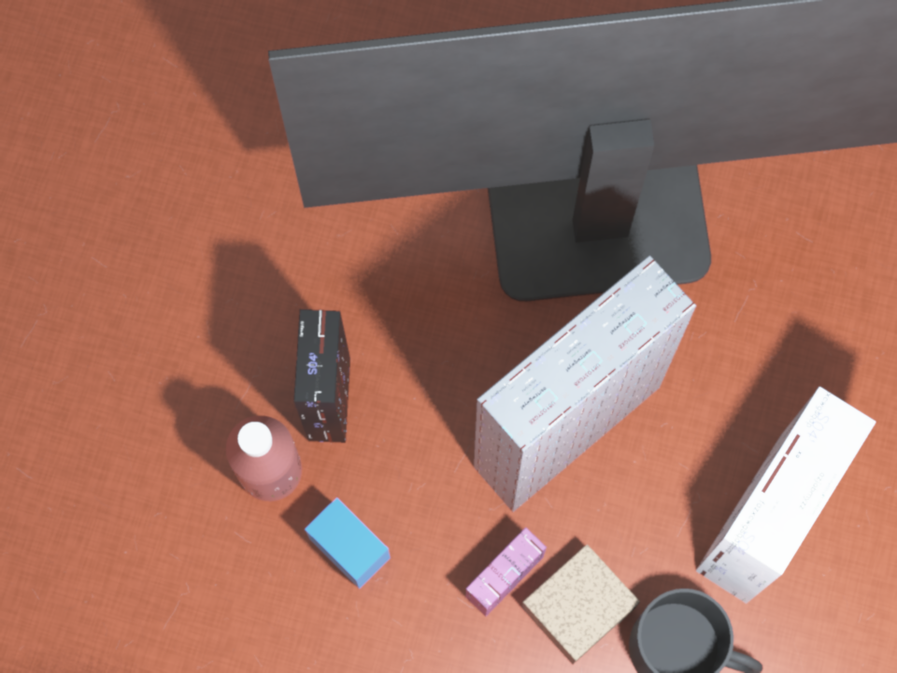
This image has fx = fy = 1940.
[request] Can you tell whether the block seen at [348, 543] is broader than 0.089 feet?
[reply] Yes
[request] I want to know how far the mug seen at [686, 637] is from the block seen at [348, 543]. [feet] A rough figure will do. Number only.
[reply] 1
